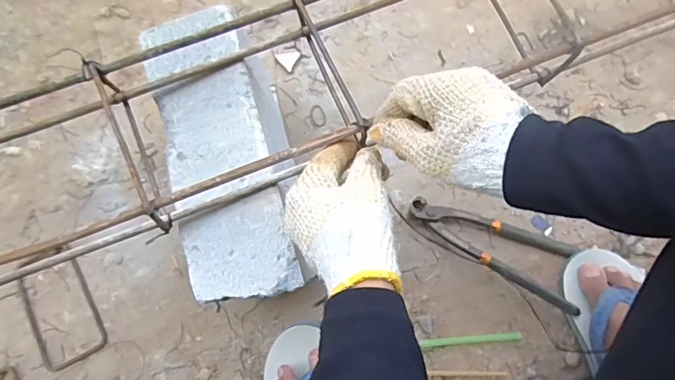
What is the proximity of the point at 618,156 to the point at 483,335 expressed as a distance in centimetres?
37.5

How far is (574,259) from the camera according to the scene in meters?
0.584

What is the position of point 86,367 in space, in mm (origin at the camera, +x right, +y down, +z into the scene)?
(-295, 208, 569)

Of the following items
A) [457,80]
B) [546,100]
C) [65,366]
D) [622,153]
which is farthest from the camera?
[546,100]

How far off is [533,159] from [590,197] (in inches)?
1.48

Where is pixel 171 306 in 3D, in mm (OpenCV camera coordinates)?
(-203, 143, 594)

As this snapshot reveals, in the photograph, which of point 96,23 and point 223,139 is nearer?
point 223,139

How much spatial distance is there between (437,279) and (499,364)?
0.392ft

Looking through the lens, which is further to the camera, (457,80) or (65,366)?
(65,366)

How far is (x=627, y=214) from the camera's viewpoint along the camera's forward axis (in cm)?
27.5

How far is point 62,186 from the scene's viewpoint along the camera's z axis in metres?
0.630

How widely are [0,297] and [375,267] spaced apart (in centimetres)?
52.2

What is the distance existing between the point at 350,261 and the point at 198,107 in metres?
0.237

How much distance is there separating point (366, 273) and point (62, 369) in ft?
1.488

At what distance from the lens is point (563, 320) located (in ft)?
1.908

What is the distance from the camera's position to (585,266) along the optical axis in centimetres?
57.7

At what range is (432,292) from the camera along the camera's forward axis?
60.2 cm

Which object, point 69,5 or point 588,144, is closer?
point 588,144

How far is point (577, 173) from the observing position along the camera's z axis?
0.906 feet

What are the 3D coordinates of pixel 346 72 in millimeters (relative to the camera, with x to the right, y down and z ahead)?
(13, -167, 690)

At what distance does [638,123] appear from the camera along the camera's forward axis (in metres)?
0.653

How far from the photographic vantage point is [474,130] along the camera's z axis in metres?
0.303

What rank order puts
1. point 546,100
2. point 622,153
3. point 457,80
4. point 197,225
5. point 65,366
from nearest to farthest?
point 622,153 → point 457,80 → point 197,225 → point 65,366 → point 546,100
